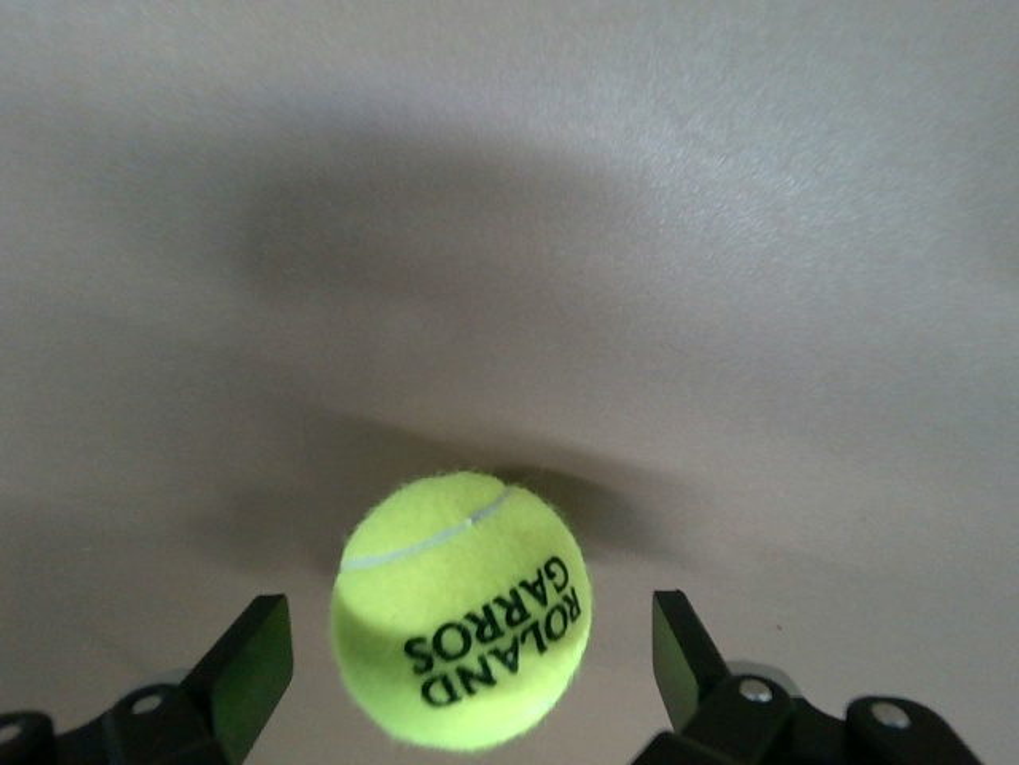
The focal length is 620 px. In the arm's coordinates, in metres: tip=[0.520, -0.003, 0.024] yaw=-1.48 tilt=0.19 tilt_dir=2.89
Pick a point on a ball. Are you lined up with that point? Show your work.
Ball: at (462, 620)
Where the gripper would land: (472, 609)
Offset right in the image ≈ 0.002 m
Offset up in the image ≈ 0.018 m
Image right, in the arm's axes = (cos(yaw), sin(yaw)) = (cos(-1.48), sin(-1.48)) = (0.091, -0.996)
Image up, in the arm's axes = (-sin(yaw), cos(yaw)) = (0.996, 0.091)
Move = offset right * image right + offset up * image up = 0.002 * (0.091, -0.996) + 0.018 * (0.996, 0.091) = (0.018, 0.000) m
Goal = tip + move = (0.520, -0.003) + (0.018, 0.000) = (0.538, -0.003) m
Length of the move = sqrt(0.018^2 + 0.000^2) = 0.018 m
Lined up (within 0.02 m)? 0.018 < 0.02, so yes
